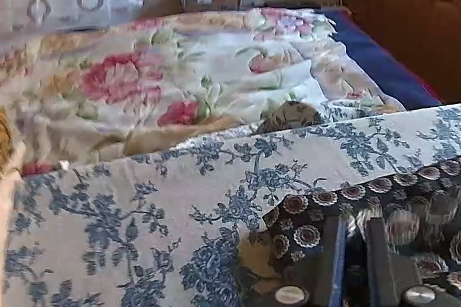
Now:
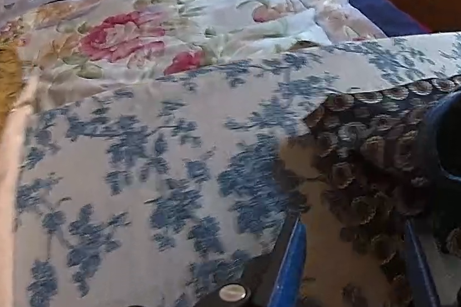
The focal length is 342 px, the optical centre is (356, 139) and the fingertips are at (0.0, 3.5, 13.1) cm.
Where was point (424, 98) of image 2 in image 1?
[382, 196]
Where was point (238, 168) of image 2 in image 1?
[199, 262]
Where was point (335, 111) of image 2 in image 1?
[290, 213]
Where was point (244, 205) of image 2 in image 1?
[202, 300]
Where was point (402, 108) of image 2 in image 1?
[357, 209]
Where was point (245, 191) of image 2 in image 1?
[204, 285]
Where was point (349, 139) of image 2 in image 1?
[301, 244]
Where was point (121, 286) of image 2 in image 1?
out of view
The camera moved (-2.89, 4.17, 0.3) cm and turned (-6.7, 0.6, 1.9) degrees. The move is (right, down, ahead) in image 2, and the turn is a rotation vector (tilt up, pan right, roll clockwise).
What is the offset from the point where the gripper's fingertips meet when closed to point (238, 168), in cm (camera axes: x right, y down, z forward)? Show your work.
Match in image 1: (199, 262)
Lens distortion: too large to triangulate
Estimated depth ≈ 19.5 cm
Right of the camera ≈ -7.1 cm
Down from the camera ≈ 1.7 cm
From the fingertips = (right, down, depth) - fingertips = (-7.1, 1.7, 19.5) - (0.0, 3.5, 13.1) = (-7.1, -1.8, 6.4) cm
Between the fingers? no
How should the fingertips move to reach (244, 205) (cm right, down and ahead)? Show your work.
Match in image 1: (202, 300)
Lens distortion: too large to triangulate
Estimated depth ≈ 17.9 cm
Right of the camera ≈ -6.2 cm
Down from the camera ≈ 3.7 cm
From the fingertips = (right, down, depth) - fingertips = (-6.2, 3.7, 17.9) - (0.0, 3.5, 13.1) = (-6.2, 0.2, 4.8) cm
Between the fingers? no
